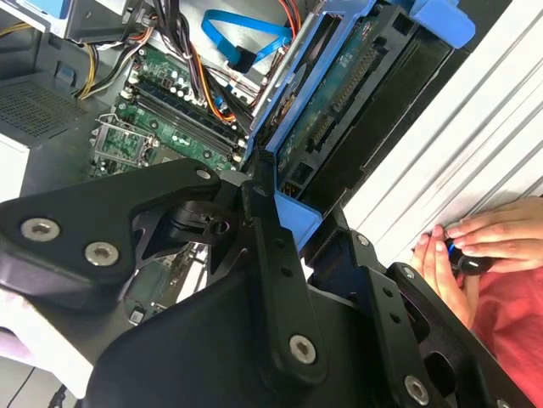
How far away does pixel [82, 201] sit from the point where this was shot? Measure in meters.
~0.078 m
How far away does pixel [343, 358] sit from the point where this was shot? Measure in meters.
~0.076 m
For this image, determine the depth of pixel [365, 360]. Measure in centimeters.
~7.8 cm
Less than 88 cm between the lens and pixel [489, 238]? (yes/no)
Yes
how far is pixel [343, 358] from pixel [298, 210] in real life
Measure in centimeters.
~6.2 cm
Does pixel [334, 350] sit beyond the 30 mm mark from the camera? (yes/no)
Yes
